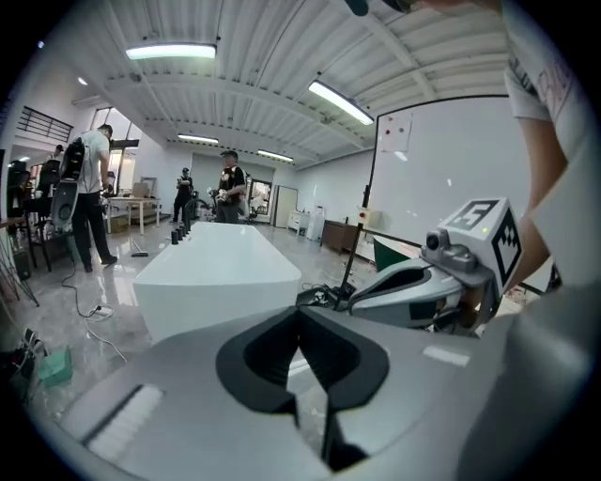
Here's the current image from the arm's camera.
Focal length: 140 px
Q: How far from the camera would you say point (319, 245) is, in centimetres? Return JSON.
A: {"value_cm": 393.5}
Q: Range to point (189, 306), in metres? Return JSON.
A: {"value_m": 0.437}
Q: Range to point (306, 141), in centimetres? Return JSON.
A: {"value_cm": 342.0}
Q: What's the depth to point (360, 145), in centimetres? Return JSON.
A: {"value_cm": 279.6}
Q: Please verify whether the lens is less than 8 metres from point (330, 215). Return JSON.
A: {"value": true}
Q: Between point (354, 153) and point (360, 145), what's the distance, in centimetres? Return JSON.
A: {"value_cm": 62.1}
